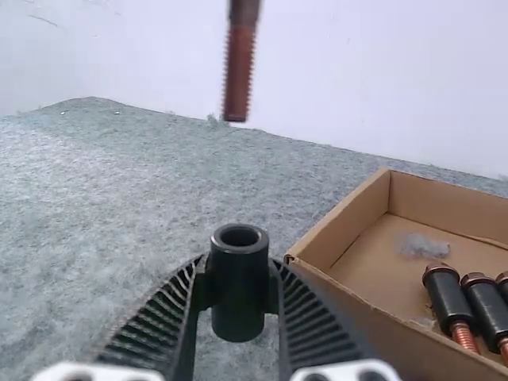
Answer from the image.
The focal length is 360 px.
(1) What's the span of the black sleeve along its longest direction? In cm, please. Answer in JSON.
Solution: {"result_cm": 3.8}
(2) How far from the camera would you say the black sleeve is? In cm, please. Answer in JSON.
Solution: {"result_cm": 11.0}
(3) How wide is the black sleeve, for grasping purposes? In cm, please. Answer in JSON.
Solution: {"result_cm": 1.9}
